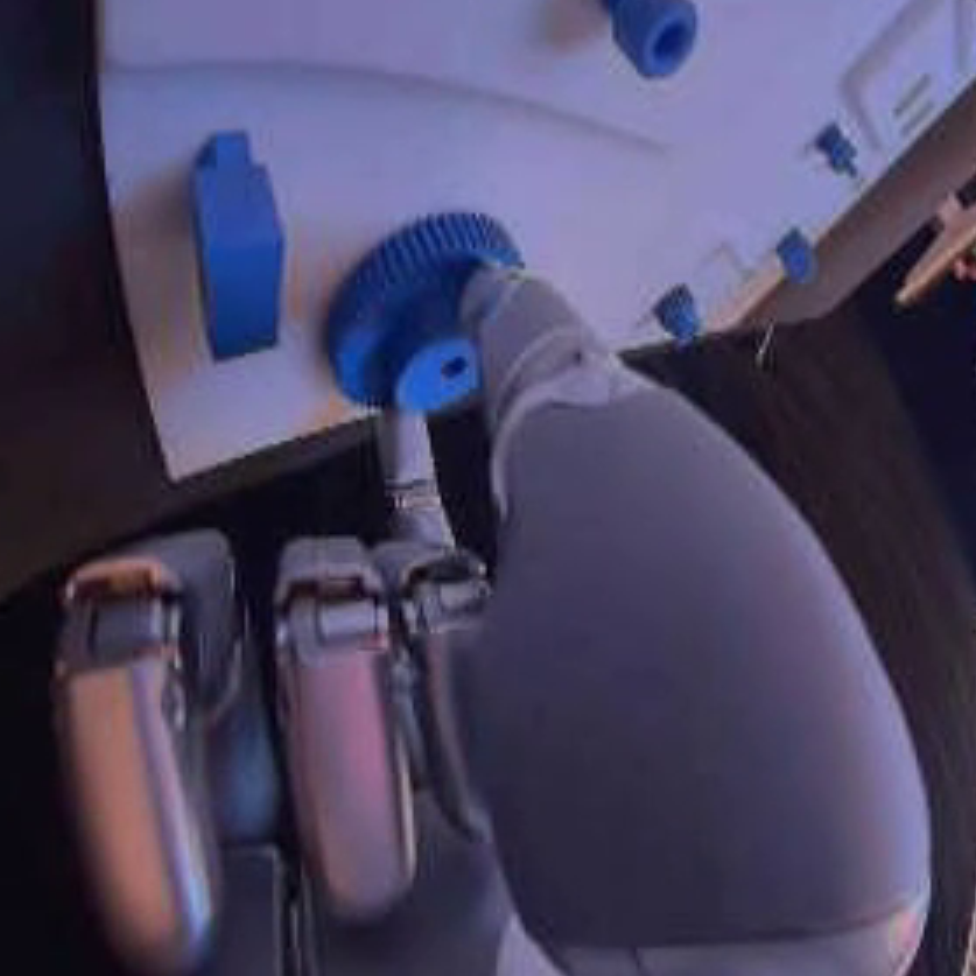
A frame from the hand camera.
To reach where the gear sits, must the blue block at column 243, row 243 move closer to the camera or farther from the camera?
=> farther
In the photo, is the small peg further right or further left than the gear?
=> right
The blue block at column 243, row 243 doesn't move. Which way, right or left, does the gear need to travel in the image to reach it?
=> left
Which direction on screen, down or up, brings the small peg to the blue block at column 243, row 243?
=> down
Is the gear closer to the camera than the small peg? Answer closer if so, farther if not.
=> farther
